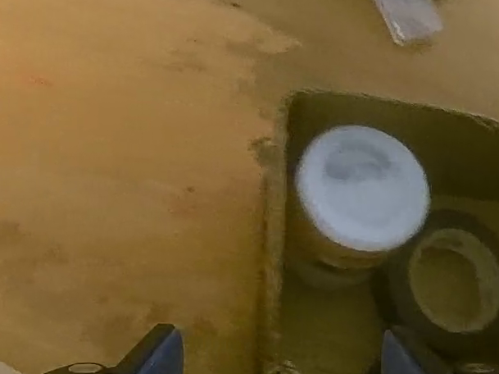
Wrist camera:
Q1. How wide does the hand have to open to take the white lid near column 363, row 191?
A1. I'd estimate 5.4cm.

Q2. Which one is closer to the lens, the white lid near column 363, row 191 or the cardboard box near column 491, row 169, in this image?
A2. The white lid, by the look of it.

